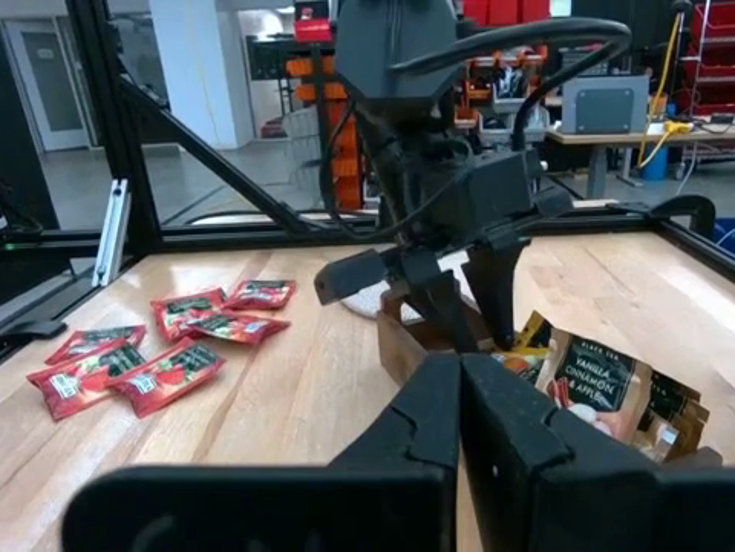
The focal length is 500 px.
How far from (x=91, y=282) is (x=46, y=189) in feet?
8.647

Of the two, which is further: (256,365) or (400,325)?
(256,365)

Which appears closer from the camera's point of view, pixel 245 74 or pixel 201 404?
pixel 201 404

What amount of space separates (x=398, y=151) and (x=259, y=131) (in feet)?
15.807

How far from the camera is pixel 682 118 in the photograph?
2.294 meters

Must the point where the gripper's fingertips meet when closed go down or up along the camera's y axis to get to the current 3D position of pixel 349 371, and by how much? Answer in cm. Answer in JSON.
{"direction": "down", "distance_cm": 6.0}

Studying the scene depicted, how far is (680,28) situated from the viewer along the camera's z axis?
10.351ft

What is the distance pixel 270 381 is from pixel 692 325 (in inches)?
15.07

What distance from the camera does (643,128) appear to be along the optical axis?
2021mm

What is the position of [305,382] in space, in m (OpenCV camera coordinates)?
(-0.049, 0.086, 0.405)

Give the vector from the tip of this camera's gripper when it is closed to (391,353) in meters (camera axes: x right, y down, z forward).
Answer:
(-0.001, 0.040, 0.274)

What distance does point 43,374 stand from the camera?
0.415 meters

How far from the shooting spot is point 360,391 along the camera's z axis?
387 millimetres

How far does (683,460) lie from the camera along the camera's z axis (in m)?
0.202

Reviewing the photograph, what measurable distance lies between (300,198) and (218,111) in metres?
2.180

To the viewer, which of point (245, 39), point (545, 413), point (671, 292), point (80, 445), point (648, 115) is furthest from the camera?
point (245, 39)

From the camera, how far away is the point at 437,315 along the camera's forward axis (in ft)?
1.050

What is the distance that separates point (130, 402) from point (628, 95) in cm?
222.3

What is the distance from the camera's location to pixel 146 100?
665 millimetres

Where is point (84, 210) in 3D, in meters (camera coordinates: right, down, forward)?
(-1.703, -0.394, 3.158)

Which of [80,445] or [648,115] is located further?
[648,115]

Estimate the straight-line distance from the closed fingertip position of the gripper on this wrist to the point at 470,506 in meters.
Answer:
0.204

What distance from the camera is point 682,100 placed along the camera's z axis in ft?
10.742

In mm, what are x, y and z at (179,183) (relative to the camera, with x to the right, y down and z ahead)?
(-1563, -778, 4327)

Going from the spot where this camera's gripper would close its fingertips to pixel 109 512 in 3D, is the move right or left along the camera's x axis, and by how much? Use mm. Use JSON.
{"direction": "left", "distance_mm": 39}

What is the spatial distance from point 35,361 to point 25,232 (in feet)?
1.263

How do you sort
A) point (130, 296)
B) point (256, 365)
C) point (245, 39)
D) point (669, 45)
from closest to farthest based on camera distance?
point (256, 365) → point (130, 296) → point (669, 45) → point (245, 39)
